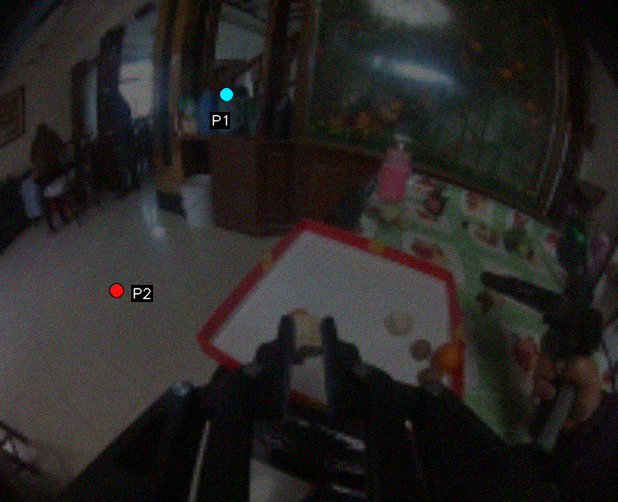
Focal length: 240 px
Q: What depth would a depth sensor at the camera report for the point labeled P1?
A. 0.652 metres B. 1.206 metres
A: B
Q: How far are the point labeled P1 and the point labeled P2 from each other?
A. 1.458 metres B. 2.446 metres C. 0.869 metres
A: A
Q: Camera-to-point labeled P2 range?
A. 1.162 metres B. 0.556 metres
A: A
